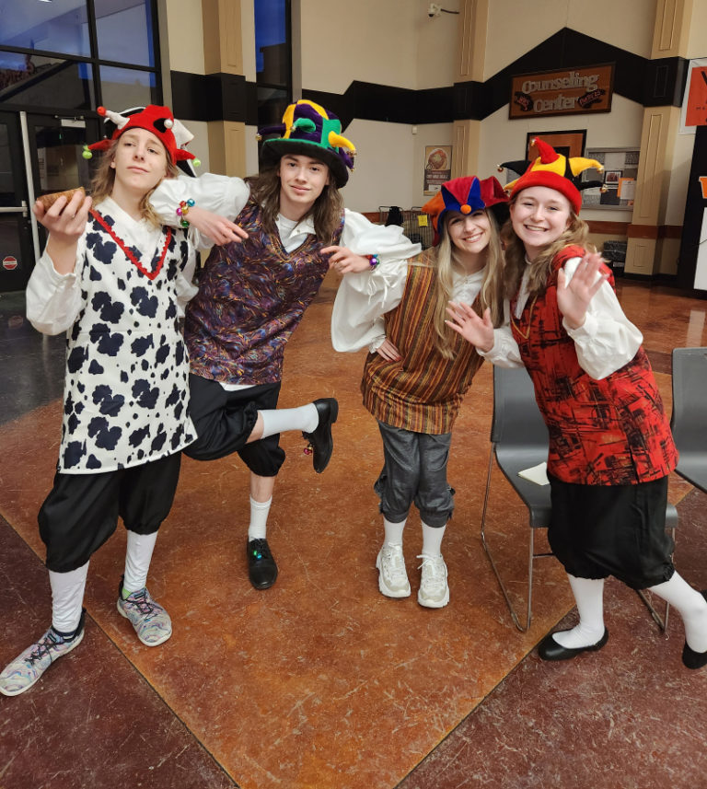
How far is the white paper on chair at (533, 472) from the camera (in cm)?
222.7
